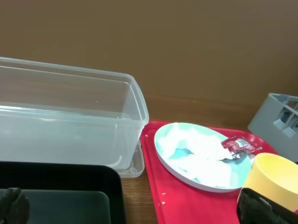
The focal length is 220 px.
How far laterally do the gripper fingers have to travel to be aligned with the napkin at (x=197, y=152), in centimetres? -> right 11.9 centimetres
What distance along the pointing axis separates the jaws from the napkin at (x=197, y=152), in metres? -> about 0.270 metres
